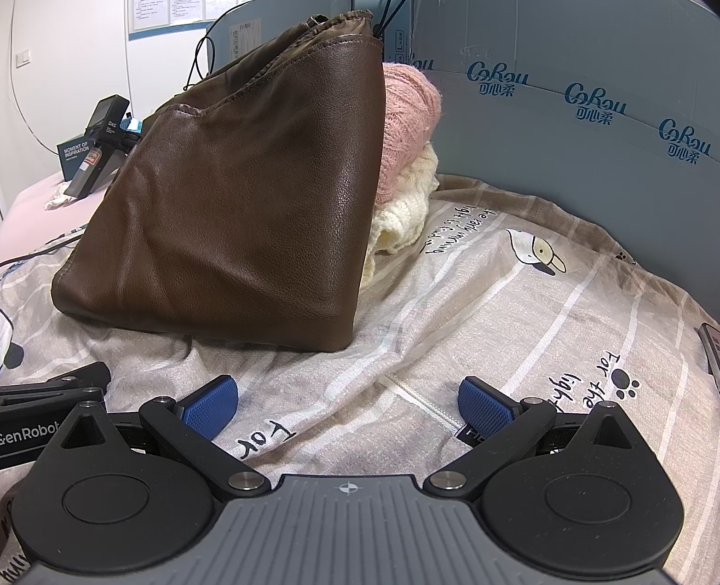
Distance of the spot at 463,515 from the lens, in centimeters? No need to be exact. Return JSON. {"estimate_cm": 5}
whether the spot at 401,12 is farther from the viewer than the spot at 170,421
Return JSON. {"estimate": true}
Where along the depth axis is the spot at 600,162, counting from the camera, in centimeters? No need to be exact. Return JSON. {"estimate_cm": 22}
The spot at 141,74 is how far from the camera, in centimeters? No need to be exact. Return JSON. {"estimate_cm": 123}
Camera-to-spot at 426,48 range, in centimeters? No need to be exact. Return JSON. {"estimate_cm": 25}
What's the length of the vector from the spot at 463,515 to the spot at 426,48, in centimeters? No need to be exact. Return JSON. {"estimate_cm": 33}
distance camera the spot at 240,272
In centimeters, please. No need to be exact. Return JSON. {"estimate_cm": 14}
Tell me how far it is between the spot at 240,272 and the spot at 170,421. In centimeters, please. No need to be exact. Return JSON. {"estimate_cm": 8}
